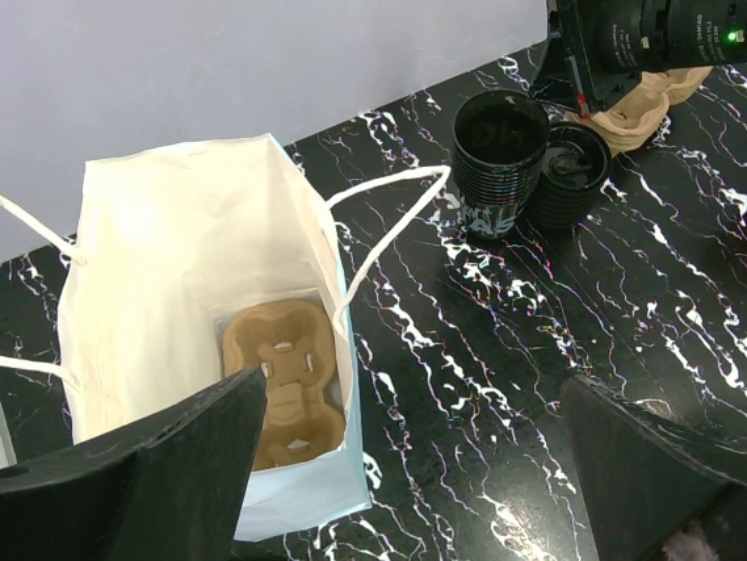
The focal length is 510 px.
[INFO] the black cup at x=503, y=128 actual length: 160 millimeters
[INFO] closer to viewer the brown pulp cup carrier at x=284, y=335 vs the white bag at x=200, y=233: the white bag
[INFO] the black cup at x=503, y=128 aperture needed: 81 millimeters
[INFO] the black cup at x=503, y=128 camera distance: 512 millimeters
